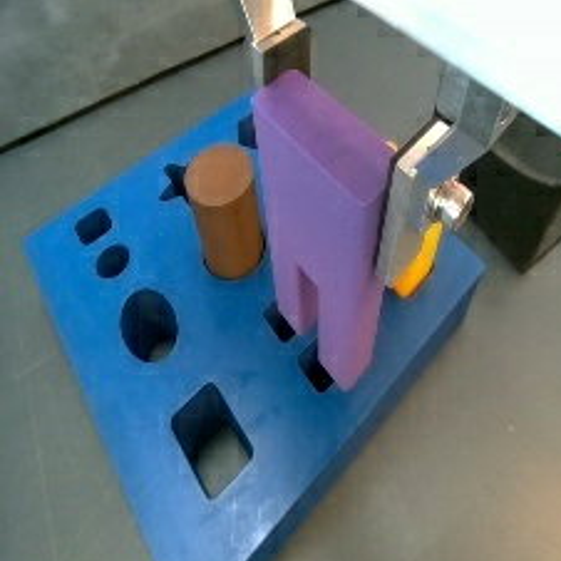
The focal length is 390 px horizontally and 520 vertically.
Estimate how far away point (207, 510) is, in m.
0.191
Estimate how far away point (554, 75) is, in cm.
6.1
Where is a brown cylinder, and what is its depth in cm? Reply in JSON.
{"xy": [224, 214], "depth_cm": 22.0}
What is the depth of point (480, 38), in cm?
6.7
